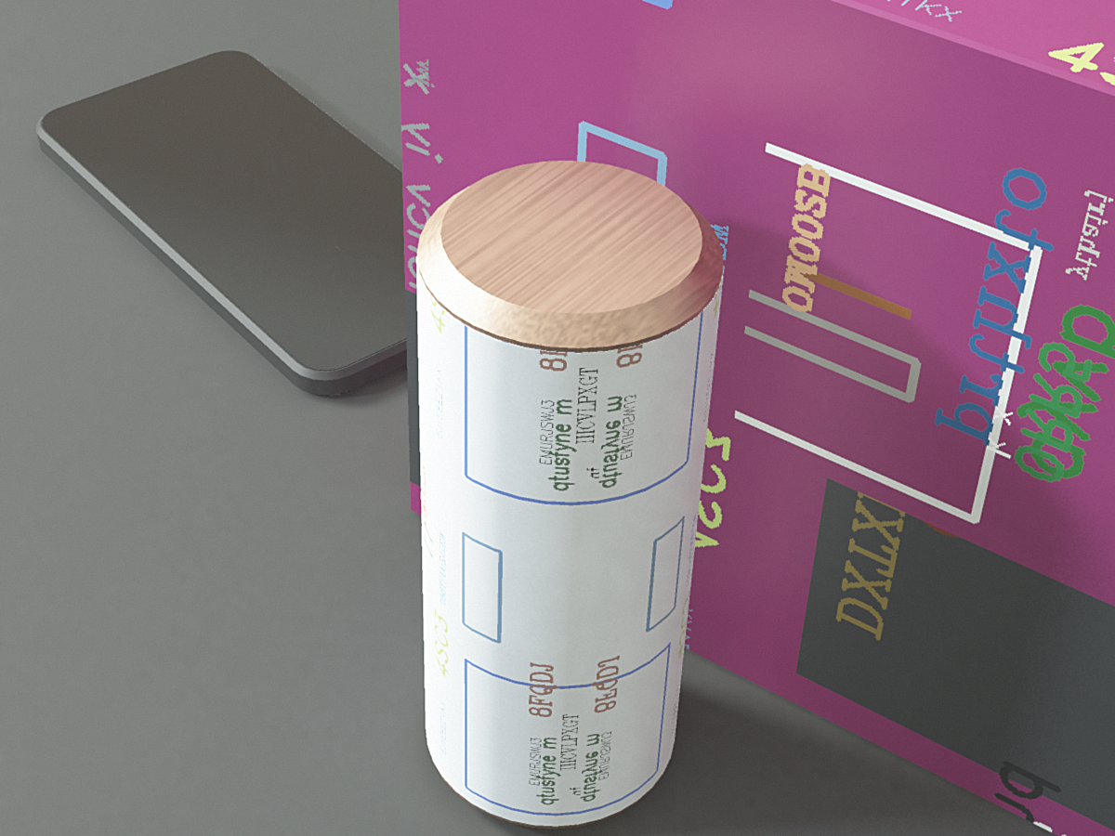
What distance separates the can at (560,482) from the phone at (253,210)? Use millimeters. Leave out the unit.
244

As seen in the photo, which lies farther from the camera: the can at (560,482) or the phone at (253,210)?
phone

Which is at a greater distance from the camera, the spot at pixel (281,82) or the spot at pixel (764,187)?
spot at pixel (281,82)

